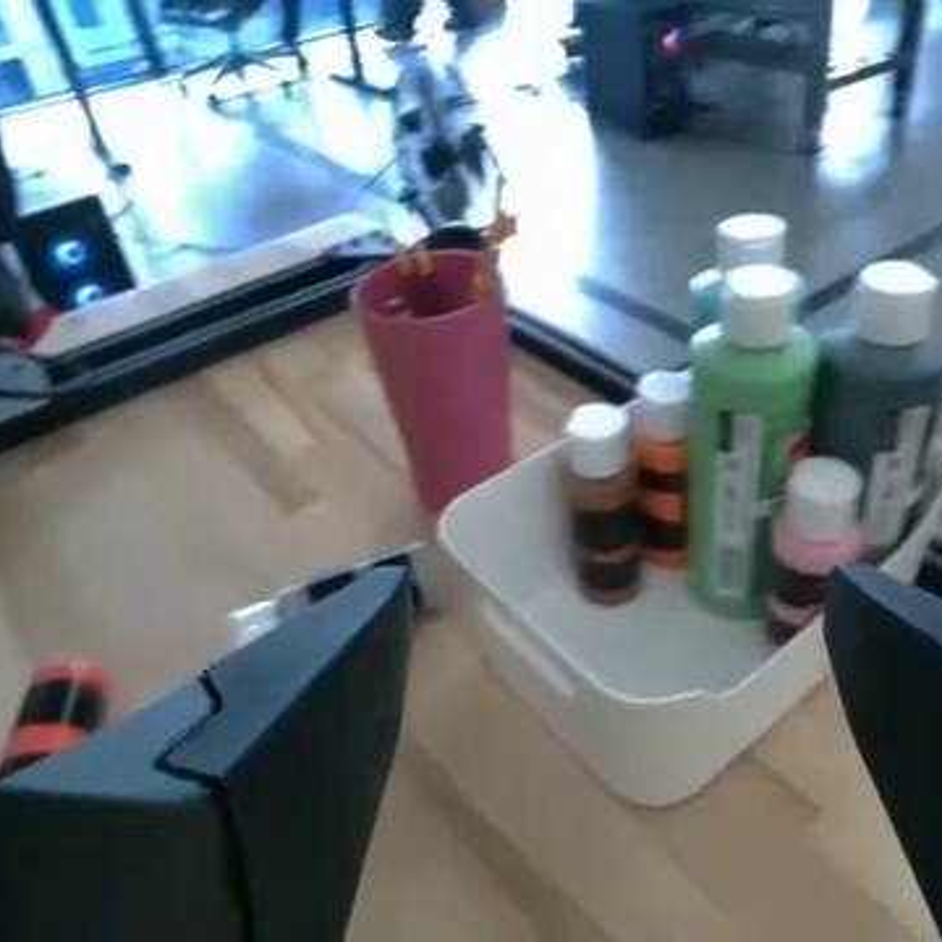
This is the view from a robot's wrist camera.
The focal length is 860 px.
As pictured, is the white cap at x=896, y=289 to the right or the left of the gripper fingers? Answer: Right.
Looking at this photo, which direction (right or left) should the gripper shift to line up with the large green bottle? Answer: Right.
